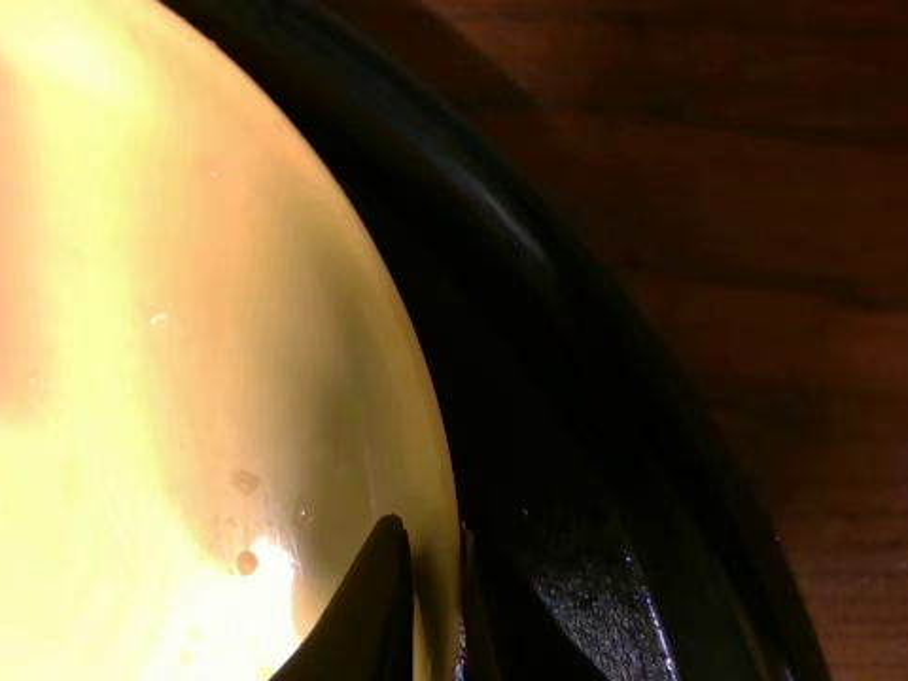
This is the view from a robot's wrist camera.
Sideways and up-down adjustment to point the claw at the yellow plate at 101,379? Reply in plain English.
Just 5.4 cm left and 2.1 cm up.
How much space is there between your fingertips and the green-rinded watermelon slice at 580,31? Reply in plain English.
I'd need a view that shows the green-rinded watermelon slice, and this one doesn't.
